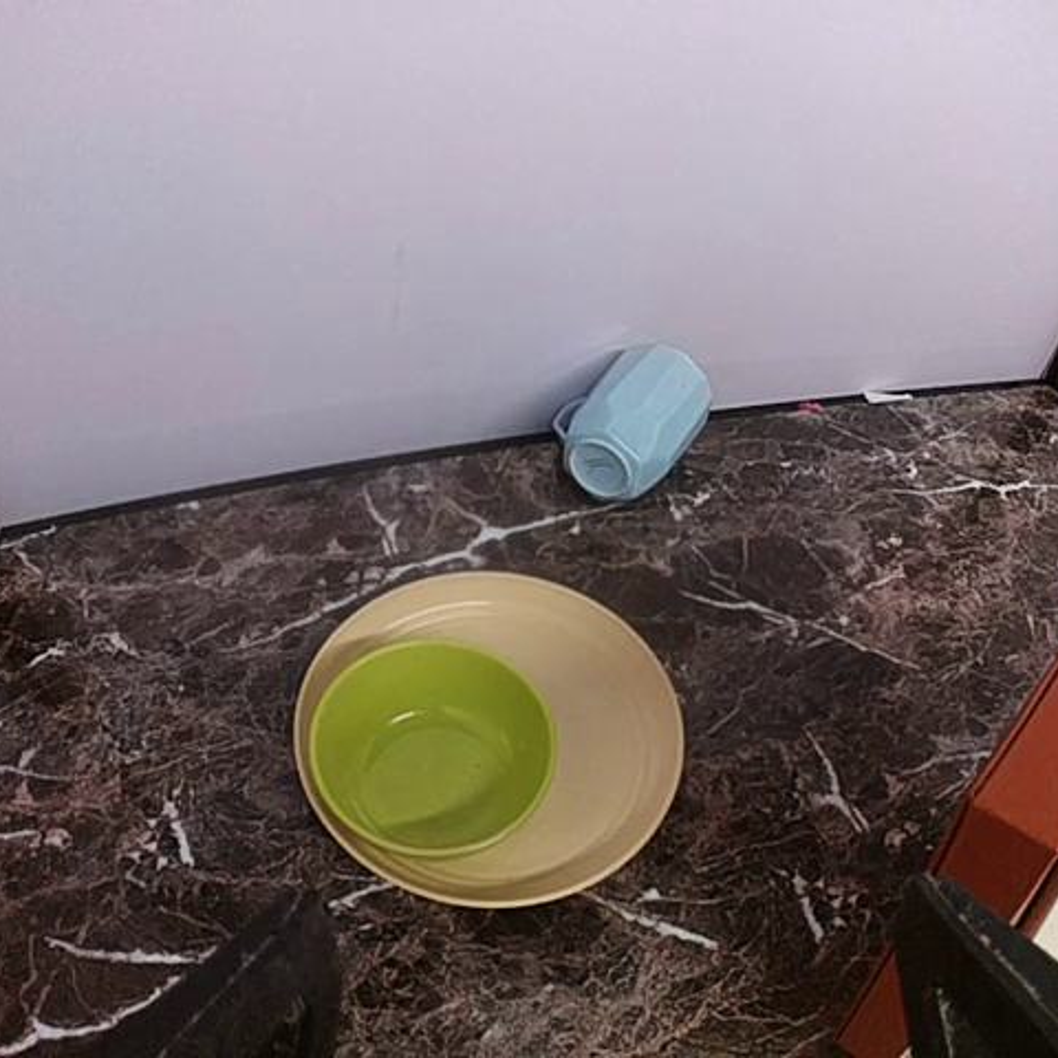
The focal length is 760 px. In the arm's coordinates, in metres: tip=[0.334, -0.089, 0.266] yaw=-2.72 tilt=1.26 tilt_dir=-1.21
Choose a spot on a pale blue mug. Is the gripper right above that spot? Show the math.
Pale blue mug: at (629, 430)
Where the gripper would land: below the picture
Error right in the picture ≈ 0.044 m
Error up in the picture ≈ 0.381 m
Picture right, in the arm's axes = (cos(yaw), sin(yaw)) = (cos(-2.72), sin(-2.72)) = (-0.912, -0.409)
Picture up, in the arm's axes = (-sin(yaw), cos(yaw)) = (0.409, -0.912)
Move = error right * picture right + error up * picture up = 0.044 * (-0.912, -0.409) + 0.381 * (0.409, -0.912) = (0.116, -0.365) m
New position = tip + move = (0.334, -0.089) + (0.116, -0.365) = (0.450, -0.454) m
Length of the move = sqrt(0.116^2 + (-0.365)^2) = 0.383 m
Lined up (within 0.02 m)? 0.383 >= 0.02, so no
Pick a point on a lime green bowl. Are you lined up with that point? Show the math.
Lime green bowl: at (433, 737)
Where the gripper would land: below the picture
Error right in the picture ≈ -0.053 m
Error up in the picture ≈ 0.171 m
Picture right, in the arm's axes = (cos(yaw), sin(yaw)) = (cos(-2.72), sin(-2.72)) = (-0.912, -0.409)
Picture up, in the arm's axes = (-sin(yaw), cos(yaw)) = (0.409, -0.912)
Move = error right * picture right + error up * picture up = -0.053 * (-0.912, -0.409) + 0.171 * (0.409, -0.912) = (0.118, -0.134) m
New position = tip + move = (0.334, -0.089) + (0.118, -0.134) = (0.452, -0.223) m
Length of the move = sqrt(0.118^2 + (-0.134)^2) = 0.179 m
Lined up (within 0.02 m)? 0.179 >= 0.02, so no
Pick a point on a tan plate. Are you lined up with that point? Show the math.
Tan plate: at (605, 684)
Where the gripper would land: below the picture
Error right in the picture ≈ 0.036 m
Error up in the picture ≈ 0.219 m
Picture right, in the arm's axes = (cos(yaw), sin(yaw)) = (cos(-2.72), sin(-2.72)) = (-0.912, -0.409)
Picture up, in the arm's axes = (-sin(yaw), cos(yaw)) = (0.409, -0.912)
Move = error right * picture right + error up * picture up = 0.036 * (-0.912, -0.409) + 0.219 * (0.409, -0.912) = (0.057, -0.214) m
New position = tip + move = (0.334, -0.089) + (0.057, -0.214) = (0.391, -0.303) m
Length of the move = sqrt(0.057^2 + (-0.214)^2) = 0.221 m
Lined up (within 0.02 m)? 0.221 >= 0.02, so no
